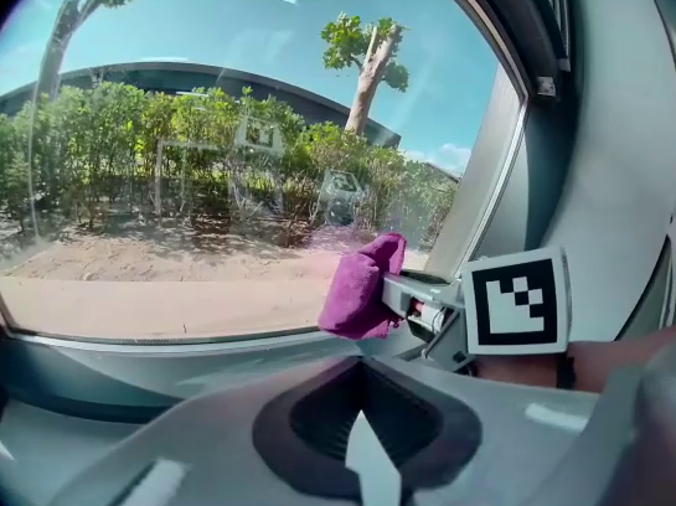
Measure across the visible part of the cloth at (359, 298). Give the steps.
Real size ≈ 11.6 cm
Edges: (355, 339), (366, 244)
Apparent size = sqrt((366 - 355)^2 + (339 - 244)^2) = 96 px
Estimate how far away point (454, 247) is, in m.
0.463
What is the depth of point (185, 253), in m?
0.610
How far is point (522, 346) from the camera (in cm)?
8.5
